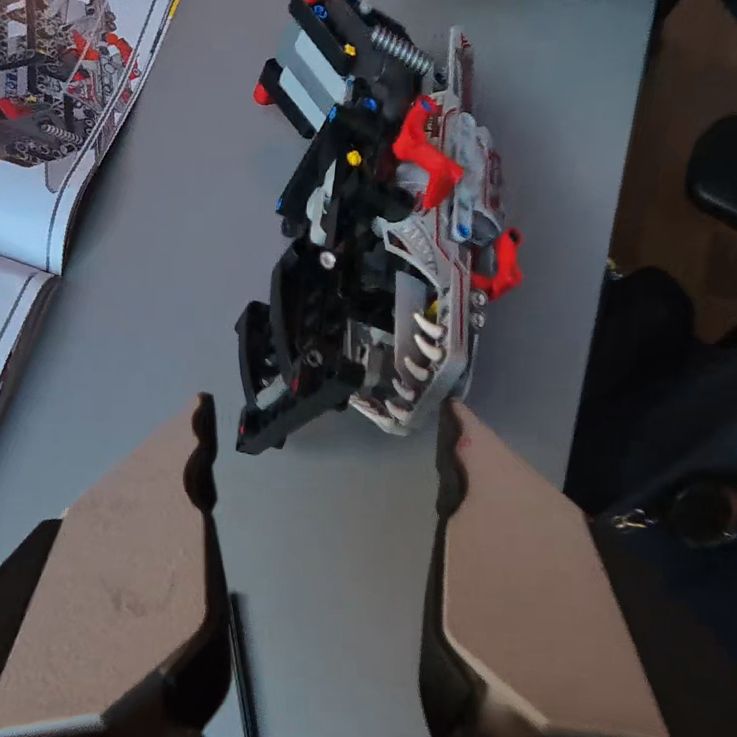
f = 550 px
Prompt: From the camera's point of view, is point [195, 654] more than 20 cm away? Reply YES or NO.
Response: NO.

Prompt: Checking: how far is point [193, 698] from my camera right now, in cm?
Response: Roughly 6.4 cm.

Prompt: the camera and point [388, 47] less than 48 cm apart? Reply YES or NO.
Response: YES.

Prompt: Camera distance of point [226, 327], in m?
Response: Estimated at 0.234 m.

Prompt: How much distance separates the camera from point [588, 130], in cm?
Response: The depth is 31.2 cm.

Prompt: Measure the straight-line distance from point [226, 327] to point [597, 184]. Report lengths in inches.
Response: My estimate is 7.9 in.

